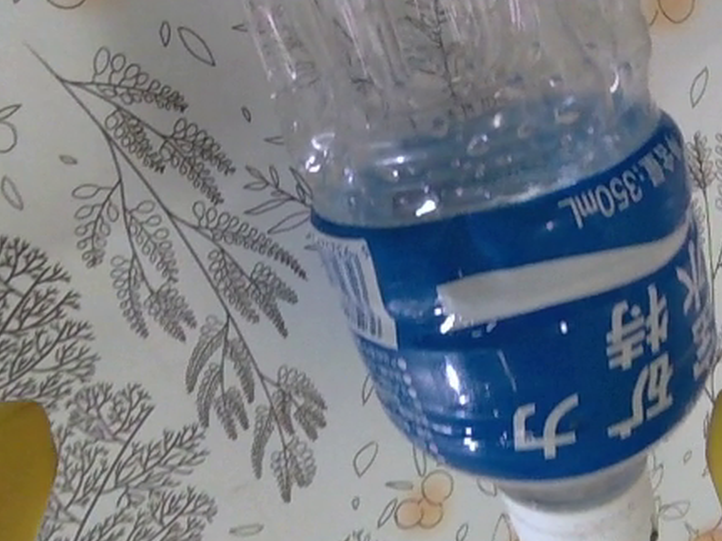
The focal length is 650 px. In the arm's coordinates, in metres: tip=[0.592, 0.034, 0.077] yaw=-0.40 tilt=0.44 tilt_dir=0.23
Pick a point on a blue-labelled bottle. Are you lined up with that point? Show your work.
Blue-labelled bottle: at (493, 289)
Spot straight below the gripper: (286, 301)
Offset right in the picture ≈ 0.015 m
Offset up in the picture ≈ 0.021 m
Picture right, in the arm's axes = (cos(yaw), sin(yaw)) = (cos(-0.40), sin(-0.40)) = (0.921, -0.389)
Picture up, in the arm's axes = (-sin(yaw), cos(yaw)) = (0.389, 0.921)
Move = offset right * picture right + offset up * picture up = 0.015 * (0.921, -0.389) + 0.021 * (0.389, 0.921) = (0.022, 0.014) m
Goal = tip + move = (0.592, 0.034) + (0.022, 0.014) = (0.614, 0.048) m
Distance to move = sqrt(0.022^2 + 0.014^2) = 0.026 m
Lined up (within 0.02 m)? 0.026 >= 0.02, so no
